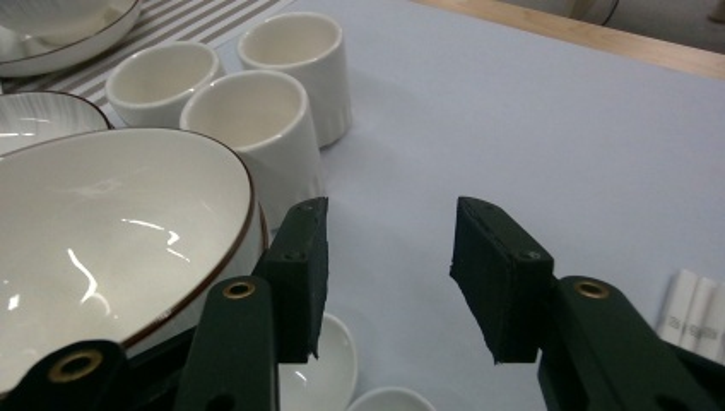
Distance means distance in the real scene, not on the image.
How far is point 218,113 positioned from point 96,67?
230 mm

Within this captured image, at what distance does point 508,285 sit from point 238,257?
75 mm

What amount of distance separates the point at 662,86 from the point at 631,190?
115mm

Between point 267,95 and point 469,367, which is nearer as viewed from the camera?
point 469,367

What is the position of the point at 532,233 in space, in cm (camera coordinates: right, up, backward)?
(9.6, -1.6, -20.8)

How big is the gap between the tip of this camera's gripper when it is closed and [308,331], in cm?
4.6

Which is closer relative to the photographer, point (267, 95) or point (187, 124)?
point (187, 124)

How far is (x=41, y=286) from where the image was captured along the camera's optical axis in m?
0.150

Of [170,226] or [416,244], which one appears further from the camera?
[416,244]

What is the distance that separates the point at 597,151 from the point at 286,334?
0.802 feet

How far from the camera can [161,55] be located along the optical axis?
0.738 feet

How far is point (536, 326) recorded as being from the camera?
75 mm

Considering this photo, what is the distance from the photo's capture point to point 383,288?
0.195 meters

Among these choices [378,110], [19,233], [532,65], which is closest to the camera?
[19,233]

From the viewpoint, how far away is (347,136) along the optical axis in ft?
0.872

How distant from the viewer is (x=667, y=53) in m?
0.331

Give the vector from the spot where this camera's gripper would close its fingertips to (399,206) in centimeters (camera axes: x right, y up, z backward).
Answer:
(1.4, 0.6, -11.3)

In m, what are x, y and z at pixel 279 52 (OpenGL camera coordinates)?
(-0.054, 0.102, -0.246)

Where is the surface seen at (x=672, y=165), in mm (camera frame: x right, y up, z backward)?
(194, 25, -230)

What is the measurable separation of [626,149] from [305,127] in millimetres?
208

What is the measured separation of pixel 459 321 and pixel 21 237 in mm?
192

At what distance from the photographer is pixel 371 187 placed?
236 millimetres

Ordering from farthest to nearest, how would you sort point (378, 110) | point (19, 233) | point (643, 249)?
point (378, 110) → point (643, 249) → point (19, 233)

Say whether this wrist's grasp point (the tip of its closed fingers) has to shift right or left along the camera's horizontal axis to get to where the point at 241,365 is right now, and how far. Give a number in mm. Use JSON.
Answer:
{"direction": "left", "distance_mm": 26}

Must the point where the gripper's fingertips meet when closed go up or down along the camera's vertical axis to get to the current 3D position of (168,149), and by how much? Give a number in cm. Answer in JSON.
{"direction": "up", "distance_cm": 3.0}

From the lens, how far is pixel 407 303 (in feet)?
0.620

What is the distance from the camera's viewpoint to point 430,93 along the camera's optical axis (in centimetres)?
28.8
